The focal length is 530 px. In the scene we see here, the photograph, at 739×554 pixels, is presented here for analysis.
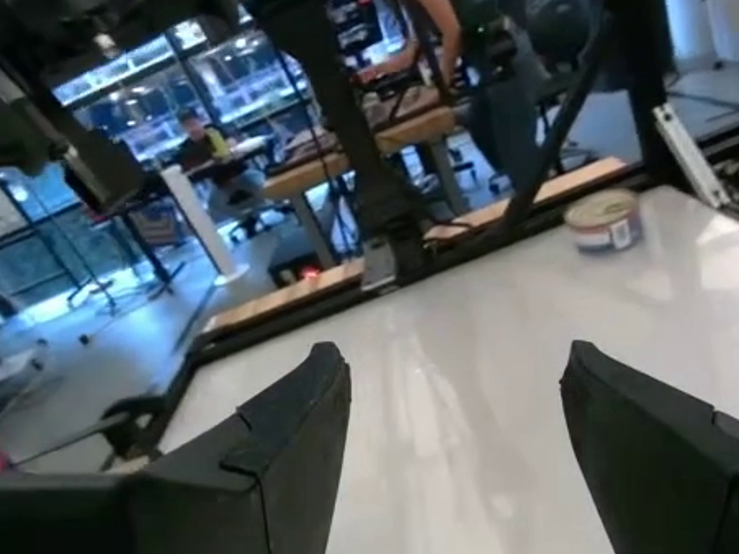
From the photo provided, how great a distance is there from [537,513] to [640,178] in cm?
52.4

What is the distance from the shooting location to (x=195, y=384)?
0.773 m

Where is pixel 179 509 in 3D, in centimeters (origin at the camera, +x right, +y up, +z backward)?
(-1.5, -1.9, -4.3)

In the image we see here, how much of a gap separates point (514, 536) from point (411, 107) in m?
2.050

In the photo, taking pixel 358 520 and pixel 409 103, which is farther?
pixel 409 103

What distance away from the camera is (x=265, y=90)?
12.989ft

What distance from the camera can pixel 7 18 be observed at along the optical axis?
0.250 m

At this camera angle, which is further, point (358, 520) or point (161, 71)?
point (161, 71)

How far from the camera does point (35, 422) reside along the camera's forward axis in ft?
10.418

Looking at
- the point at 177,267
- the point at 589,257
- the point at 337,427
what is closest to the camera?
the point at 337,427

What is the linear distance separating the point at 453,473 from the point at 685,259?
336 mm

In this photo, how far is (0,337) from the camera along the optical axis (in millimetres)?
4555

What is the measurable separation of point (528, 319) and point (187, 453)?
0.532 meters

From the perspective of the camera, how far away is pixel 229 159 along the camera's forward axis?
12.571ft

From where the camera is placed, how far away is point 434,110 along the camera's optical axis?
6.646ft

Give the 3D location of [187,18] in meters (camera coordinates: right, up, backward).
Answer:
(-0.103, 0.147, -0.309)

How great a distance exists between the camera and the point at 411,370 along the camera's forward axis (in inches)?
22.54

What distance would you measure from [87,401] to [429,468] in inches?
125.58

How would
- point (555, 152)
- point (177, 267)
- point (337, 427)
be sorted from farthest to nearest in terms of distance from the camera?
point (177, 267)
point (555, 152)
point (337, 427)

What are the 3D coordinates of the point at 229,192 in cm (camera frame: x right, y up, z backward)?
(-100.7, 61.7, -393.0)

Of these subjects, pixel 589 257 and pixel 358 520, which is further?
pixel 589 257

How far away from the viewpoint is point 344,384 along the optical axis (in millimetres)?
96

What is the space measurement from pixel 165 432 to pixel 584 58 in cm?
71.1
